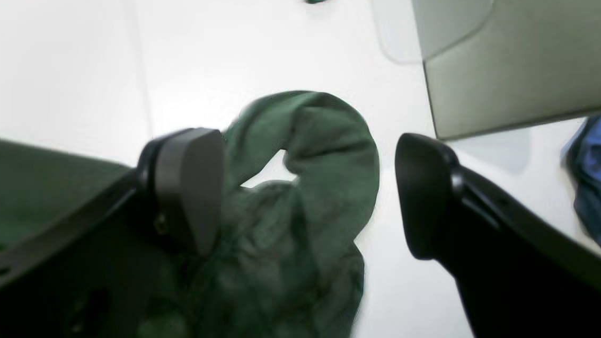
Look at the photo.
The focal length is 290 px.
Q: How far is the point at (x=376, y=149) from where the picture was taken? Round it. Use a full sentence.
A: The camera sees the point at (x=376, y=149) at a depth of 0.35 m.
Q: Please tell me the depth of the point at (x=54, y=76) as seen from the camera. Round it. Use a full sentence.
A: The camera's distance to the point at (x=54, y=76) comes out to 0.26 m.
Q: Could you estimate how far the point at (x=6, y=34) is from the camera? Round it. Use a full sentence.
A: From the viewpoint of this photo, the point at (x=6, y=34) is 0.25 m away.
